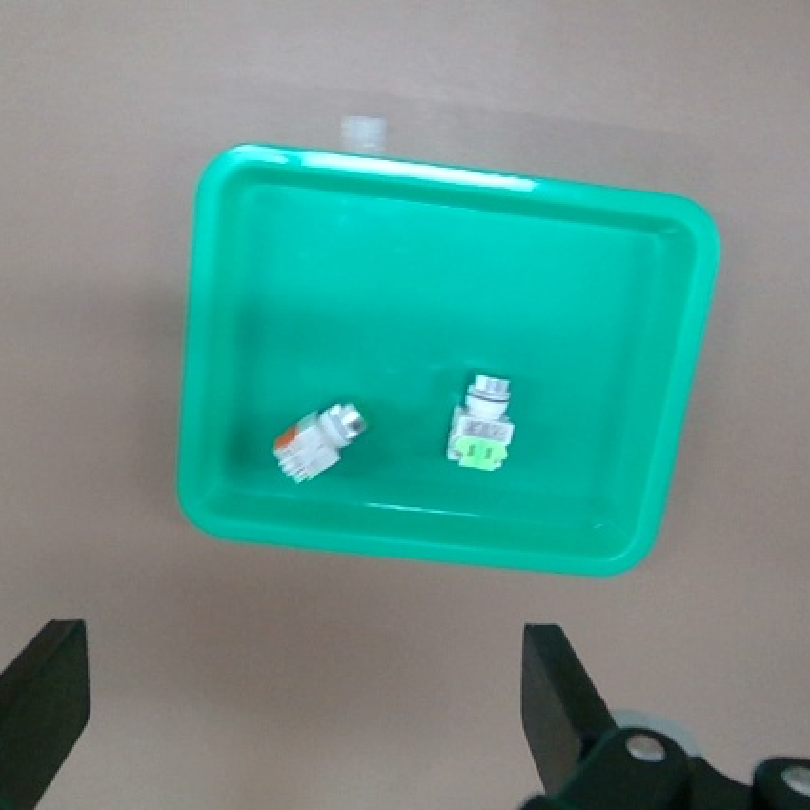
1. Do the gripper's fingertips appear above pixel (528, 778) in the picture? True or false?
true
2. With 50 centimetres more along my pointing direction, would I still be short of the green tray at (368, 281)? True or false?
false
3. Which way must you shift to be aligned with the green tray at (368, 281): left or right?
right
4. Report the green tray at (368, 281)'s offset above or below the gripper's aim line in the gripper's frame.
up: 8.6 centimetres
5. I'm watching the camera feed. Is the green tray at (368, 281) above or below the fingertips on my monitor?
above
